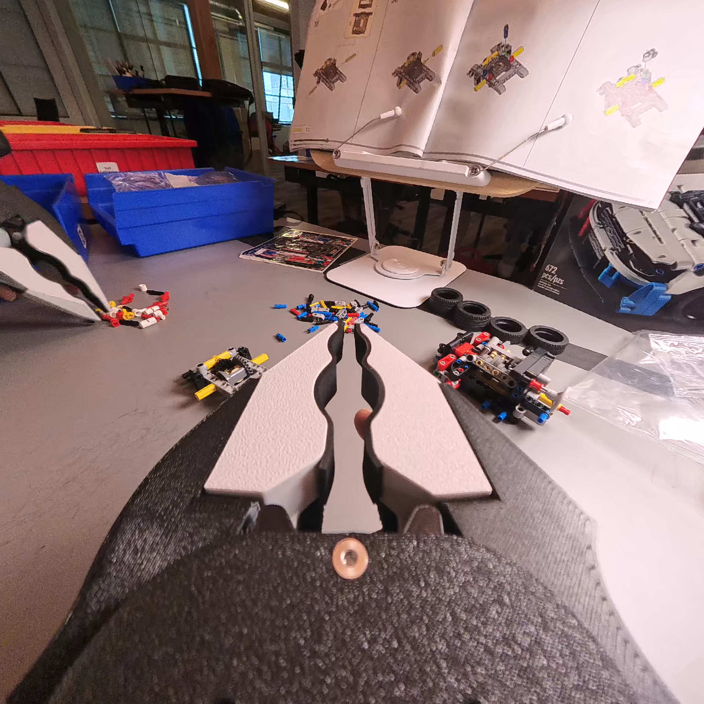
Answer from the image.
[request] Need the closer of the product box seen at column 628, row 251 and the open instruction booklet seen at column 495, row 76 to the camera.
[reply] The open instruction booklet.
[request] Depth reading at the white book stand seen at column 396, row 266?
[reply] Roughly 19.5 inches.
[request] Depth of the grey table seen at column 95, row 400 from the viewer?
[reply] Roughly 10.1 inches.
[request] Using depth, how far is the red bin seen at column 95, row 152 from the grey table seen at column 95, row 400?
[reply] Roughly 27.5 inches.
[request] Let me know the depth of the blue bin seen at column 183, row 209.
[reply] Roughly 20.0 inches.
